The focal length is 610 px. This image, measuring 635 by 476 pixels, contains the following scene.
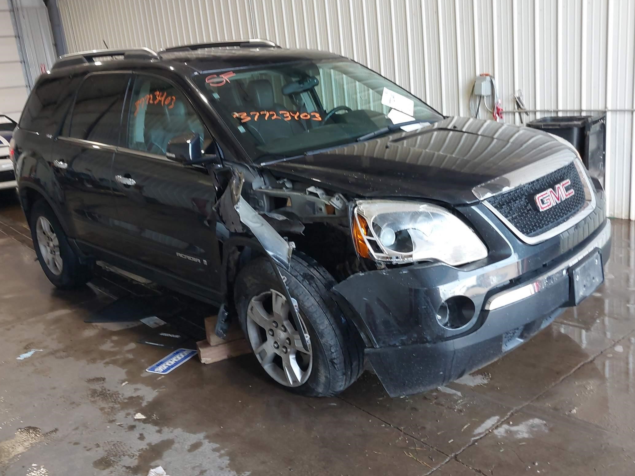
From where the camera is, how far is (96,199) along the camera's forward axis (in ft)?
13.2

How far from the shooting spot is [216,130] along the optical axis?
3117 mm

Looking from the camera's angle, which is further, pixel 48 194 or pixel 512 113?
pixel 512 113

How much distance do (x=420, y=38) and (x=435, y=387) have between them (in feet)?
15.7

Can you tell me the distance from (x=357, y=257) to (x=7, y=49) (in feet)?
52.3

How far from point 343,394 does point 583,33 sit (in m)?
3.98

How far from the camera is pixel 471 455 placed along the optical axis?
2.50 m

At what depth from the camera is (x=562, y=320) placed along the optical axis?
11.7 feet

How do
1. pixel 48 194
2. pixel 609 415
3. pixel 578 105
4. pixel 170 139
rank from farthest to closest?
1. pixel 578 105
2. pixel 48 194
3. pixel 170 139
4. pixel 609 415

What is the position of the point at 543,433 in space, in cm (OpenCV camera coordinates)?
(96, 83, 258)

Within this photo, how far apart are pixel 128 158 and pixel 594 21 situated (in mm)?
4027

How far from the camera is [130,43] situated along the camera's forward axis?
475 inches

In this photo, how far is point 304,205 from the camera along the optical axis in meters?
2.75

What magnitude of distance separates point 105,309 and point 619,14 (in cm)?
476

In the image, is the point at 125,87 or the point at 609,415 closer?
the point at 609,415

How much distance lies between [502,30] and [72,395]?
15.8ft

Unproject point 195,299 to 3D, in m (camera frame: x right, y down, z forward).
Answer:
(-0.82, 0.41, 4.13)

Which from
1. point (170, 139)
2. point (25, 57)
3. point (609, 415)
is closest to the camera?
point (609, 415)

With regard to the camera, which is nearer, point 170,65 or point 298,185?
point 298,185

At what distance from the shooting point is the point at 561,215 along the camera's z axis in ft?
8.90

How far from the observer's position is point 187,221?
129 inches

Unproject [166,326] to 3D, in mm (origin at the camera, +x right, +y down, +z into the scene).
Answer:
(-1030, 606, 4184)

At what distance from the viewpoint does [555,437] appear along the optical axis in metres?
2.54
